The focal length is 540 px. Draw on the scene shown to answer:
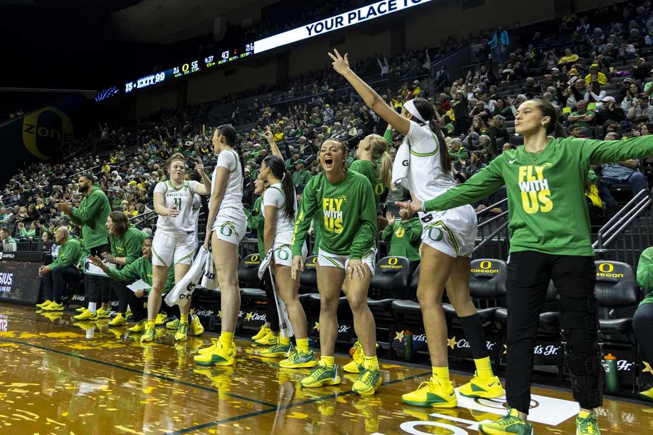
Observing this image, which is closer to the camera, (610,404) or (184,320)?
(610,404)

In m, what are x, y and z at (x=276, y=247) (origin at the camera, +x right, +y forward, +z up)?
(-0.41, 4.45, -0.24)

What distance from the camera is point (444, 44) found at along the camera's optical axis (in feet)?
57.2

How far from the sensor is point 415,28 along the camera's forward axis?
19438 millimetres

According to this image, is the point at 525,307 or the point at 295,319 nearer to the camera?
the point at 525,307

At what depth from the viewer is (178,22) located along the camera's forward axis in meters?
26.2

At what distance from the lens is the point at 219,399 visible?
10.3ft

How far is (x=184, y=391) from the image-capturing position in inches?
129

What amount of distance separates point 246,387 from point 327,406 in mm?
662

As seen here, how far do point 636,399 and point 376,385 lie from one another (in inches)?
63.1

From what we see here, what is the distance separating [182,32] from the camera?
2702 cm

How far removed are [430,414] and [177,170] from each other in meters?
3.69

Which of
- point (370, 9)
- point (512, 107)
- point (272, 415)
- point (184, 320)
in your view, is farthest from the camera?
point (370, 9)

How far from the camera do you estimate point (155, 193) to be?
548 centimetres

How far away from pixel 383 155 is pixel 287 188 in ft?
3.25

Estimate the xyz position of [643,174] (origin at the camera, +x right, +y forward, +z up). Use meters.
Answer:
(3.84, 6.57, 0.52)

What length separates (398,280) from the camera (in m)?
5.19

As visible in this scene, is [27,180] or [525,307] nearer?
[525,307]

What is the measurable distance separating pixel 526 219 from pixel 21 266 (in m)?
9.24

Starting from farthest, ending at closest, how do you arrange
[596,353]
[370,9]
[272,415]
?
[370,9]
[272,415]
[596,353]

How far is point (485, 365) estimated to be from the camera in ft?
10.8

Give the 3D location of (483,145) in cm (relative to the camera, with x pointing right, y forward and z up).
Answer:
(248, 855, 114)

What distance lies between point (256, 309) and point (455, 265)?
3.49 metres
